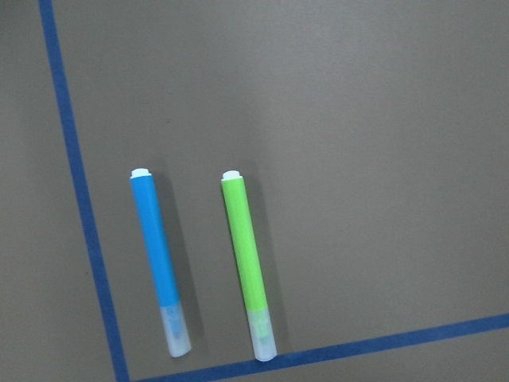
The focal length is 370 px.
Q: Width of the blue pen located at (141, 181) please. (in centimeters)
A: roughly 1.4 cm
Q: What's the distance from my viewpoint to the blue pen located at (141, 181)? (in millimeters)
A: Roughly 256 mm.
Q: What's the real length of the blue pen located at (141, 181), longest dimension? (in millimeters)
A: 134 mm or so.
